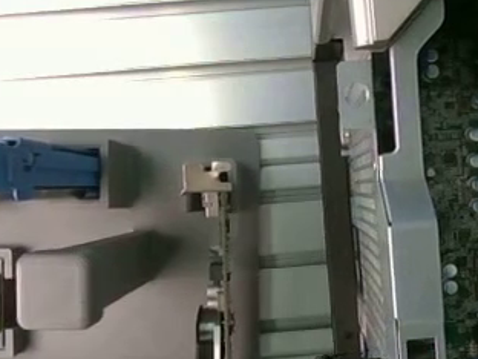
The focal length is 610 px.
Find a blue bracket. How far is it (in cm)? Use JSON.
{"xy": [16, 167], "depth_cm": 22.9}
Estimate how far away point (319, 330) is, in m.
0.373
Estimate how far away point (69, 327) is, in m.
0.226
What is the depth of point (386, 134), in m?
0.219
